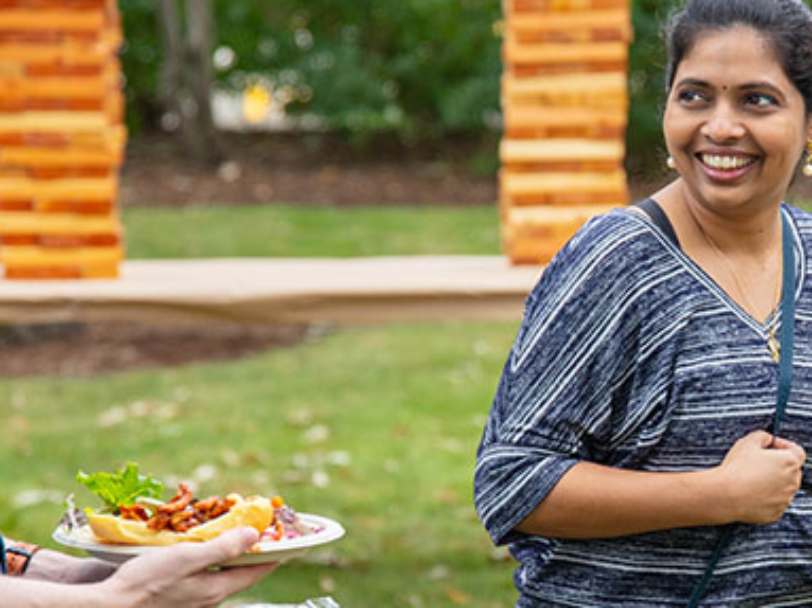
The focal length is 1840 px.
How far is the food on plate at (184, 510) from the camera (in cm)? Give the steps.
Edge pixels: (63, 522), (301, 523)
Physical span ~ 35.8 cm
Span in the image = sqrt((301 - 63)**2 + (523 - 522)**2) = 238 px
Distance = focal length * physical span / span in the image = 1840 * 35.8 / 238 = 276.8 cm
